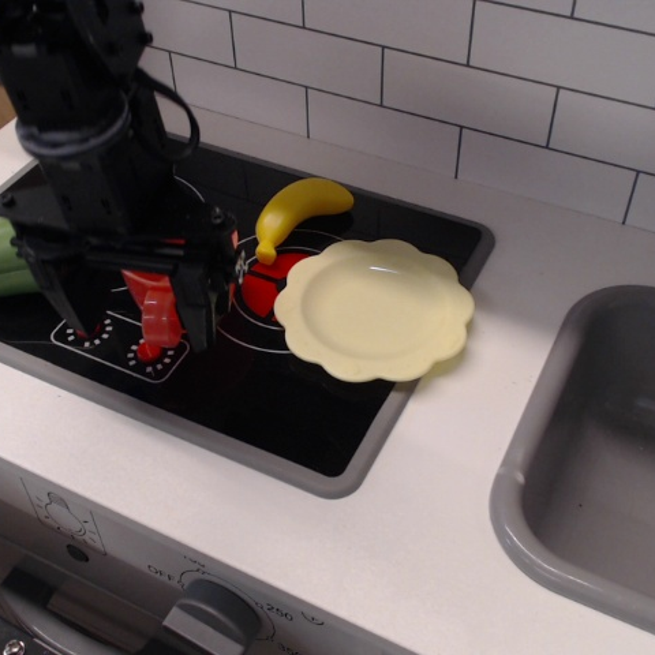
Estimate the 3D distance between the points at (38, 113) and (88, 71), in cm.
2.3
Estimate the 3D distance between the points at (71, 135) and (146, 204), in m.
0.047
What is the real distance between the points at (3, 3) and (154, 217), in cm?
8.8
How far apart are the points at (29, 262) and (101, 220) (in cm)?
4.7
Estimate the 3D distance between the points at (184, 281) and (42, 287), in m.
0.069
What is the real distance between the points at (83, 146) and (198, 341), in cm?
10.3
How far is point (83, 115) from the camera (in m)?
0.273
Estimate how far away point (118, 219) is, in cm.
30.6
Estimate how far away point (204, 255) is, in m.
0.319
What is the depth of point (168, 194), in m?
0.326
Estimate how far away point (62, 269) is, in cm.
34.2
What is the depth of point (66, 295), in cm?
34.7
